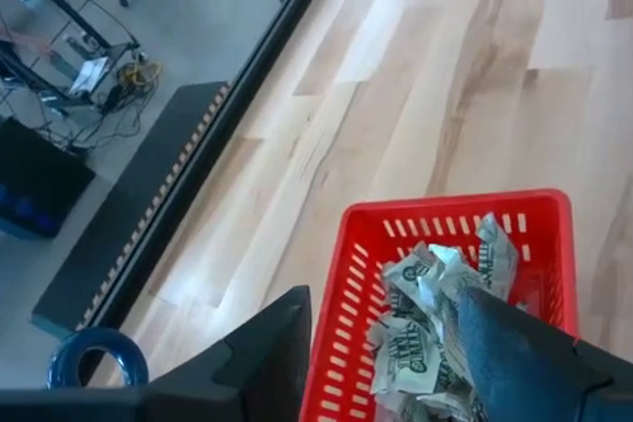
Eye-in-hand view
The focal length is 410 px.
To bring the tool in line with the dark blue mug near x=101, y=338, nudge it left.
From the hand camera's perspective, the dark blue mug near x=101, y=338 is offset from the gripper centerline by 4 inches down.
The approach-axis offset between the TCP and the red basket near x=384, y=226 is 5 inches.
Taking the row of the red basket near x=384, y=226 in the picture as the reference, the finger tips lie below it.
